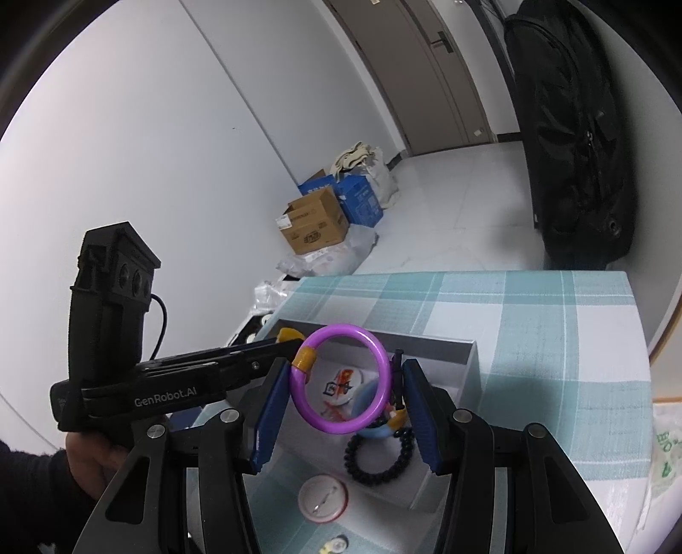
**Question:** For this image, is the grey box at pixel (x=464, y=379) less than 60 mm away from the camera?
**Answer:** No

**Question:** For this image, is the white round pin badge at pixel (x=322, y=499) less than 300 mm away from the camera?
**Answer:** Yes

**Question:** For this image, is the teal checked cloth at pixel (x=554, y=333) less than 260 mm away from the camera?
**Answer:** Yes

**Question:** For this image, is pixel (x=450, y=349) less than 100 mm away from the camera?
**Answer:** No

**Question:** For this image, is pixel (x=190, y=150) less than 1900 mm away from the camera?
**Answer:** Yes

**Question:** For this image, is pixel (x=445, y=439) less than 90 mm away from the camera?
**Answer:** Yes

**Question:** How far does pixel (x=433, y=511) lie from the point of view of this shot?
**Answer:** The camera sees pixel (x=433, y=511) at a depth of 112 mm.

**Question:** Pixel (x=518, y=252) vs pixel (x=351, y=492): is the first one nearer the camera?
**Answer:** No

